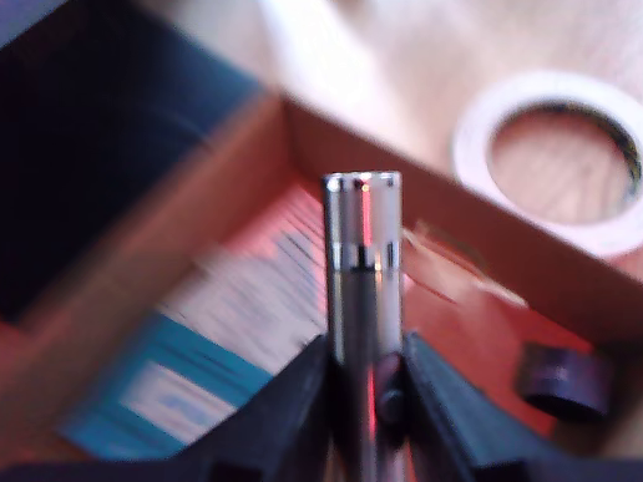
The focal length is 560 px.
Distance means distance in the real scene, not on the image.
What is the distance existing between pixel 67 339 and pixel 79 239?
0.079 meters

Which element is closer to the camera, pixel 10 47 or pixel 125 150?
pixel 125 150

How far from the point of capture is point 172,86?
325 mm

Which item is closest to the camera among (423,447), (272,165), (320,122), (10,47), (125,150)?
(423,447)

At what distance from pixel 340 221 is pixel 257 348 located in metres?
0.159

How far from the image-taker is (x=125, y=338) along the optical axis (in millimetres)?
255

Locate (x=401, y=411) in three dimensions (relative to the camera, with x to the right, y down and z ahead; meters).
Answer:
(0.016, 0.034, 0.112)

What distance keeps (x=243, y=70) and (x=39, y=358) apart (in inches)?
7.97

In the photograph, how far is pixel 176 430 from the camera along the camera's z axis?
9.48 inches

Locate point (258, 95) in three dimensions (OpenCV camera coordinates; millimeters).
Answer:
(-35, -83, 320)

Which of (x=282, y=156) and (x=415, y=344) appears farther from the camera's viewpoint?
(x=282, y=156)

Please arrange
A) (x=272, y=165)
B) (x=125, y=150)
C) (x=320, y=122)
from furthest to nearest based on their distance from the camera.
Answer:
(x=125, y=150), (x=272, y=165), (x=320, y=122)

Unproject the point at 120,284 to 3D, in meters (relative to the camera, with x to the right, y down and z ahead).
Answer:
(-0.079, 0.017, 0.227)

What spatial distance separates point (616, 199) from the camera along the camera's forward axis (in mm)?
284

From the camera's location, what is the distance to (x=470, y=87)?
32.4cm

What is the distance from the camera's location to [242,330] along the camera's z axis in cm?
26.0

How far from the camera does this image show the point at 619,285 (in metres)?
0.206

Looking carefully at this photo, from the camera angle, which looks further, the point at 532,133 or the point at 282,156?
the point at 532,133

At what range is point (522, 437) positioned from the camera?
83 millimetres

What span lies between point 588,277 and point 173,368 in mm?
178

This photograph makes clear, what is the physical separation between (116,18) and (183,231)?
18.5 centimetres

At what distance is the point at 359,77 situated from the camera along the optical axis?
33.3cm

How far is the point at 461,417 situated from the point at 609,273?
144mm
